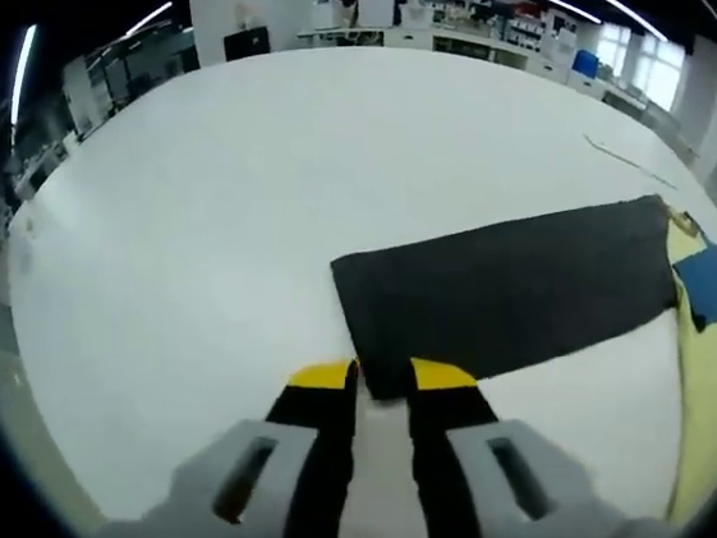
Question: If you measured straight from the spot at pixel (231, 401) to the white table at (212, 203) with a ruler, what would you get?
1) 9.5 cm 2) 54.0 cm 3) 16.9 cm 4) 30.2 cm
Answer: 3

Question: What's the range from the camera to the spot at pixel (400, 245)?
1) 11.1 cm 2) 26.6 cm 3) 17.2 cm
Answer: 3

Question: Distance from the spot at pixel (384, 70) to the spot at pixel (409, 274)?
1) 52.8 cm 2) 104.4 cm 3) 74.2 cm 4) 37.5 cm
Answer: 1

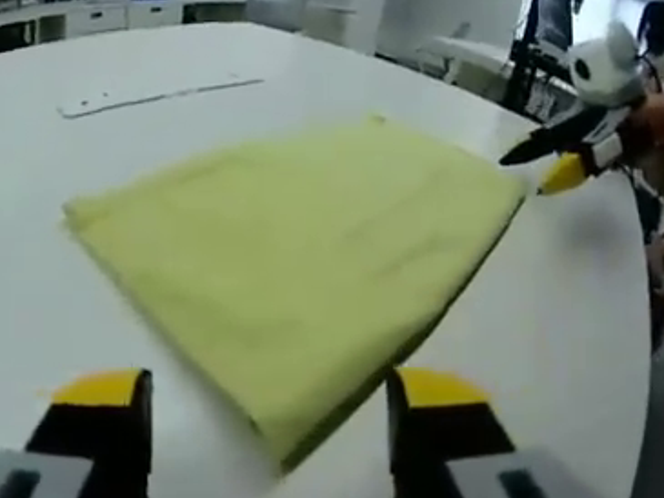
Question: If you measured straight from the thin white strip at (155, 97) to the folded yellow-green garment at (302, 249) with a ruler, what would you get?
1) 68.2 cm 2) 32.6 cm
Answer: 2

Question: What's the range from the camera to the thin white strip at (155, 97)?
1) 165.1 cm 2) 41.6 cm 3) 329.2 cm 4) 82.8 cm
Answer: 2

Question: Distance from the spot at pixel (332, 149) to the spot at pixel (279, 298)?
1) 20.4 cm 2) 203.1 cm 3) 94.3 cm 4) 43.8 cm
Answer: 1

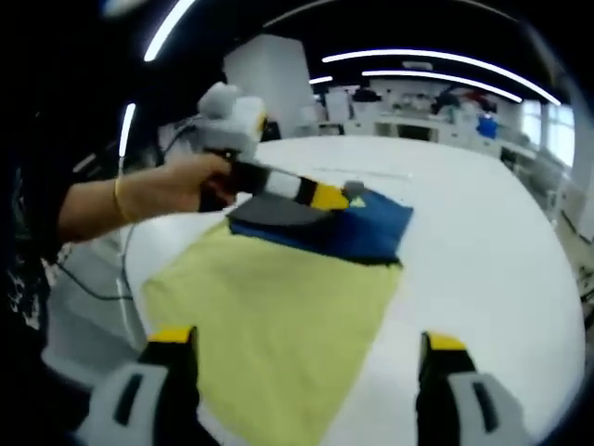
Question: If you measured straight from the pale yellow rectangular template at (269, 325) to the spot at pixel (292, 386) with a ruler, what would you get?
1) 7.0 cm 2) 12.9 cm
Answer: 1

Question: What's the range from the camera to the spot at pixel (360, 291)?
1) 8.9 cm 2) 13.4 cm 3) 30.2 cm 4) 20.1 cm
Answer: 4

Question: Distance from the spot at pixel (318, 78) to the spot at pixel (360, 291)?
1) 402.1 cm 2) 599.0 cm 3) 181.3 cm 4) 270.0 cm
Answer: 2

